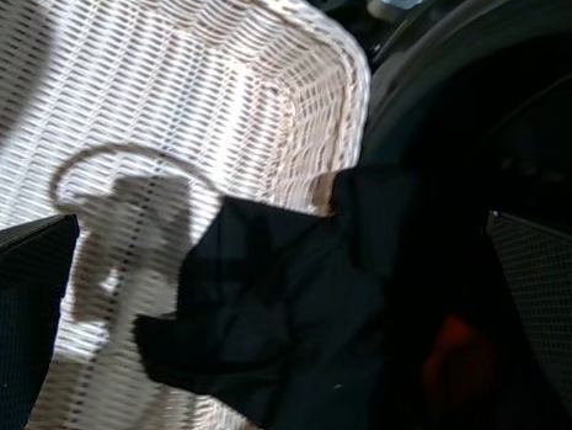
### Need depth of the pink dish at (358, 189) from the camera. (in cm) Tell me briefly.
I can't tell, because I don't see any pink dish.

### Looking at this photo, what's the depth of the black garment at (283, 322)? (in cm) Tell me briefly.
The distance between the lens and the black garment at (283, 322) is 28.5cm.

